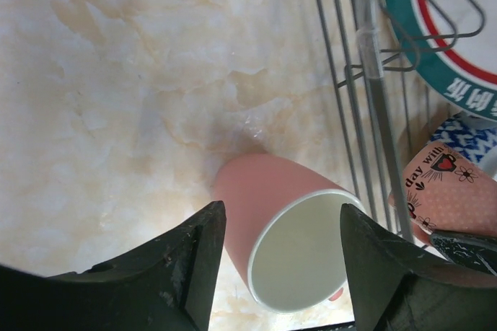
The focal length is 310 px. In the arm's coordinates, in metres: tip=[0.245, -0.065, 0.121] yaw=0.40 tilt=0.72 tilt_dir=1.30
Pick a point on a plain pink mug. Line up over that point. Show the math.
Plain pink mug: at (286, 228)
Where the gripper would land: (271, 203)
Error right in the image ~ 0.031 m
Error up in the image ~ -0.041 m
Image right, in the arm's axes = (cos(yaw), sin(yaw)) = (cos(0.40), sin(0.40)) = (0.921, 0.389)
Image up, in the arm's axes = (-sin(yaw), cos(yaw)) = (-0.389, 0.921)
Move = error right * image right + error up * image up = 0.031 * (0.921, 0.389) + (-0.041) * (-0.389, 0.921) = (0.044, -0.026) m
New position = tip + move = (0.245, -0.065) + (0.044, -0.026) = (0.289, -0.091) m
Length of the move = sqrt(0.044**2 + (-0.026)**2) = 0.051 m
Already lined up (within 0.02 m)? 0.051 >= 0.02, so no
